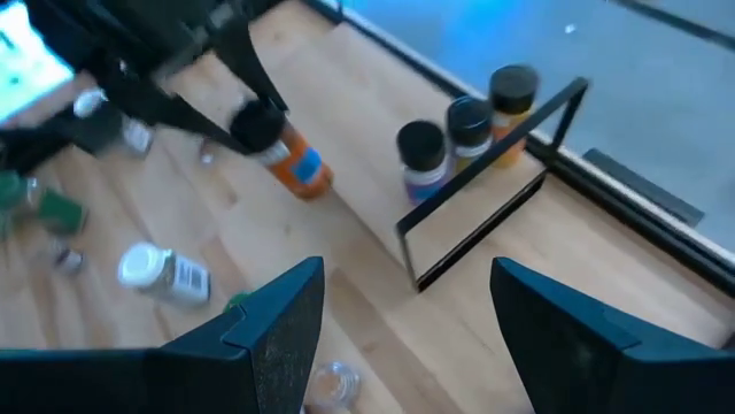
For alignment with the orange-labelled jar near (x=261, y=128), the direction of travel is left.
